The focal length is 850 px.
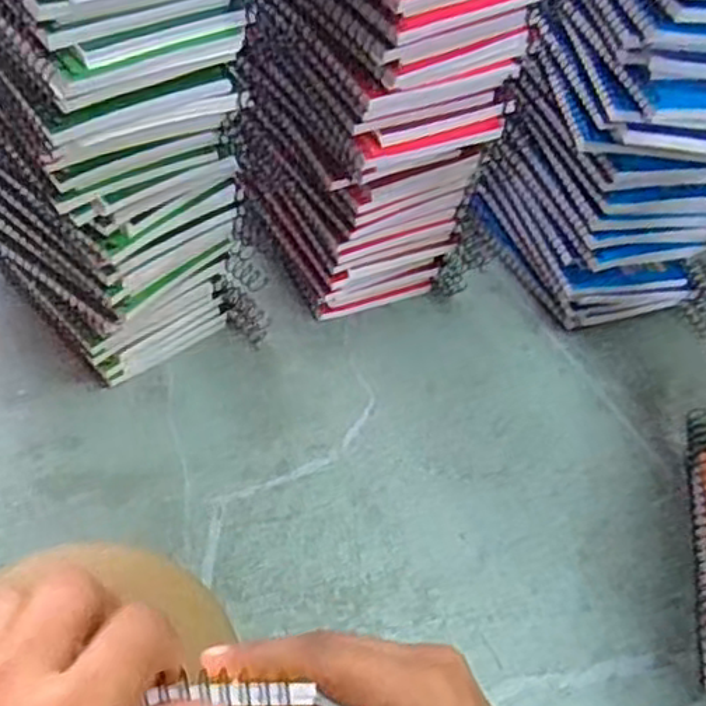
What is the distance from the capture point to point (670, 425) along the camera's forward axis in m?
0.52

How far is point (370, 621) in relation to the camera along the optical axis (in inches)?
16.46

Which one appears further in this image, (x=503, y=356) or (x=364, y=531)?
(x=503, y=356)

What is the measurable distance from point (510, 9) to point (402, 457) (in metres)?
0.24

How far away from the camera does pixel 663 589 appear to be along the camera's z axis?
1.478 ft

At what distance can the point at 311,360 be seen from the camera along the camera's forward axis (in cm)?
50.8

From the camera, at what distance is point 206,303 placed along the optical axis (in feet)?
1.64

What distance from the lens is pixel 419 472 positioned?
46.9cm

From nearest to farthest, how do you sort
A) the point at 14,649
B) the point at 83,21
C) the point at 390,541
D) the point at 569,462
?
1. the point at 14,649
2. the point at 83,21
3. the point at 390,541
4. the point at 569,462

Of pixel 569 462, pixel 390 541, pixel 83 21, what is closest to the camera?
pixel 83 21

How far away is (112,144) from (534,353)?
29.4 centimetres

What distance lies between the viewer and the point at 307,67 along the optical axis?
40.9 centimetres

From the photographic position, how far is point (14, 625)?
23.5cm

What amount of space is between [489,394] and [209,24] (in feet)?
0.88

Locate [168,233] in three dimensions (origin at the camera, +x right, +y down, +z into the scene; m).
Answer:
(-0.093, -0.061, 0.425)

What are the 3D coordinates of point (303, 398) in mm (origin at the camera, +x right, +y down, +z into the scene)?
(-29, 26, 491)

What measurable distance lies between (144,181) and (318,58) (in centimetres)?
10.1

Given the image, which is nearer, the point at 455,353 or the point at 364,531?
the point at 364,531

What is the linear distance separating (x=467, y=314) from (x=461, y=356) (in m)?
0.04

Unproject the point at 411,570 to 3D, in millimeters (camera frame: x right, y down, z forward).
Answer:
(29, 110, 436)

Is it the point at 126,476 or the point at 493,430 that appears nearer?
the point at 126,476

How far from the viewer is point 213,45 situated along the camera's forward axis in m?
0.35

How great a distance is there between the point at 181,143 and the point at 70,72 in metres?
0.08
